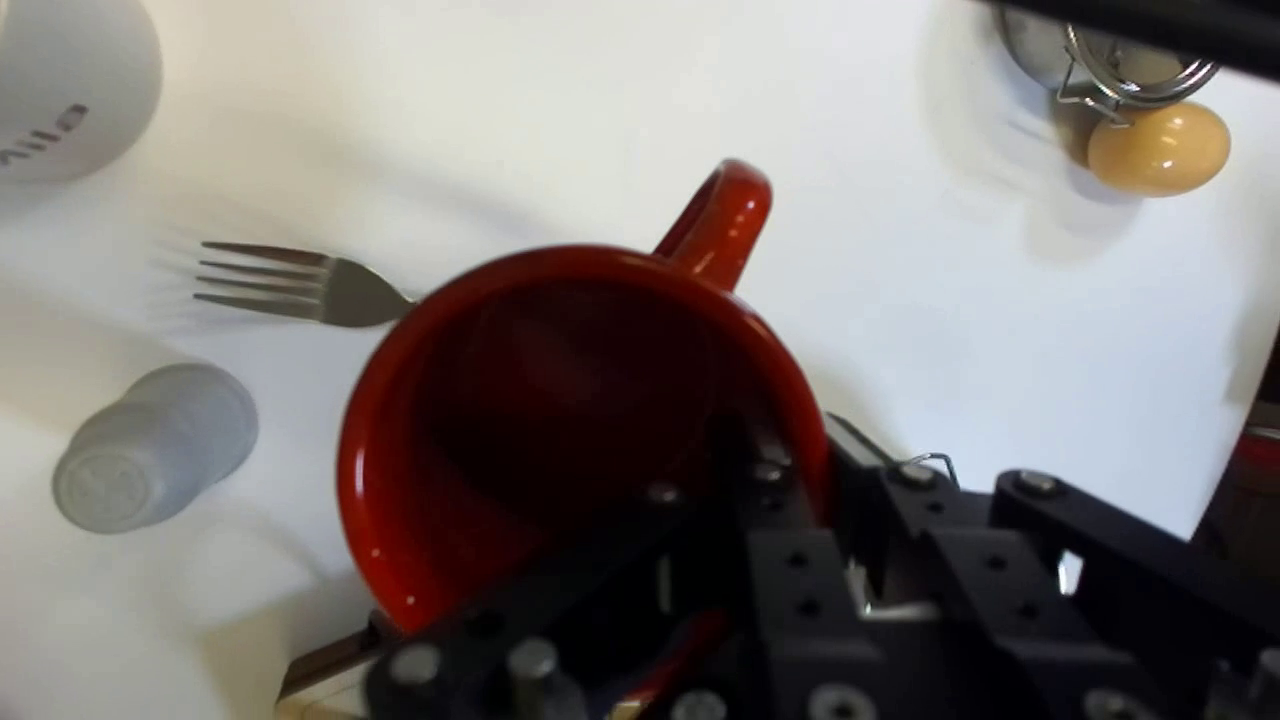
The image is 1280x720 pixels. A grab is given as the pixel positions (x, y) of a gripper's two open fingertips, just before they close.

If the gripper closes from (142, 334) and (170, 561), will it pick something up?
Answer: Yes

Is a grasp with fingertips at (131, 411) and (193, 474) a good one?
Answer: No

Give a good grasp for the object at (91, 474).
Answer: [[88, 373], [232, 509]]

